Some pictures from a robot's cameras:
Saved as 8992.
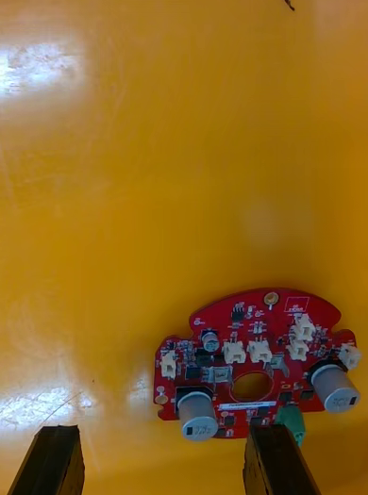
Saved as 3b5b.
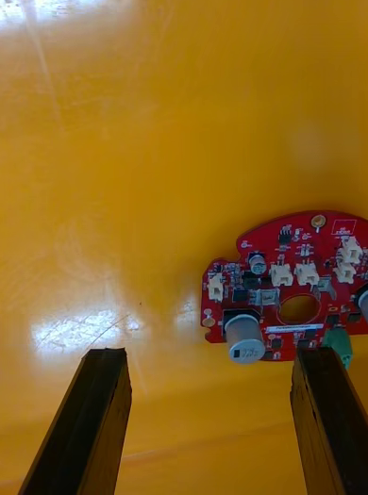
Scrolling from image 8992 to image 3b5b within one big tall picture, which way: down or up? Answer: down
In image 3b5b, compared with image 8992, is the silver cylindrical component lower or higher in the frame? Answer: higher
